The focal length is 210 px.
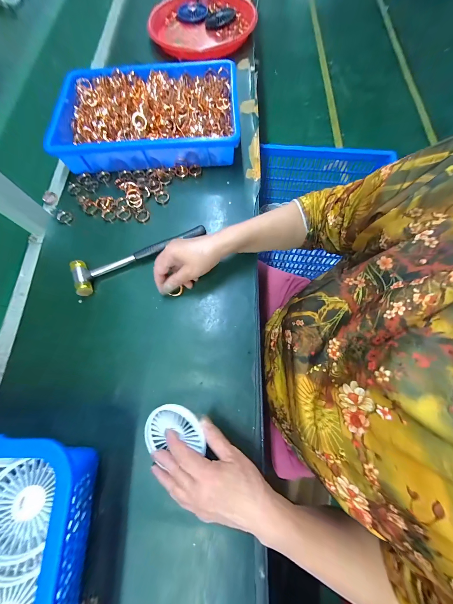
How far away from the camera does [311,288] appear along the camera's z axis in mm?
280

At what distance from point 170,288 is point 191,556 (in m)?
0.35

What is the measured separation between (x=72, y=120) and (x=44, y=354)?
0.47m

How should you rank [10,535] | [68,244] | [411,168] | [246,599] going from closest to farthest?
[411,168], [10,535], [246,599], [68,244]

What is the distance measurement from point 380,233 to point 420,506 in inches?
8.62

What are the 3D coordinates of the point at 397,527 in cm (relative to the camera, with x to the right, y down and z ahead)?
(14.0, 18.5, 17.3)

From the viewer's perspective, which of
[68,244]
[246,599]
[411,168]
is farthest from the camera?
[68,244]

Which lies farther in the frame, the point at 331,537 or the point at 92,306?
the point at 92,306

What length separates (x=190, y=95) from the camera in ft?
1.46

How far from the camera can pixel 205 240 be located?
30.4 centimetres

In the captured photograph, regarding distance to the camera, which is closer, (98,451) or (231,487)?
(231,487)

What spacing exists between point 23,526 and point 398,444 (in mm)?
379

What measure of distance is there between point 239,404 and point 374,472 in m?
0.17

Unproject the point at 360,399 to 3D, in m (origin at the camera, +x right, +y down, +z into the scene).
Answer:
(0.118, 0.086, 0.186)

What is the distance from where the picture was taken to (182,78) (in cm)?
44.9

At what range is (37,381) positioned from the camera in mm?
332

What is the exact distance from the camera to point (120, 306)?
1.228 feet

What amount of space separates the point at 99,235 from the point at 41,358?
0.840 ft

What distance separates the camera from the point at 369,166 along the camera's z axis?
935mm

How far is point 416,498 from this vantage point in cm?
15.1

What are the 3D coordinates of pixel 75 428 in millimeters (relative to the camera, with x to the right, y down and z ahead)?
(-221, 186, 309)

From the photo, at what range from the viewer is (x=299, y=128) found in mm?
1422

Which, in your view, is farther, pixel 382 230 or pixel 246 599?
pixel 246 599
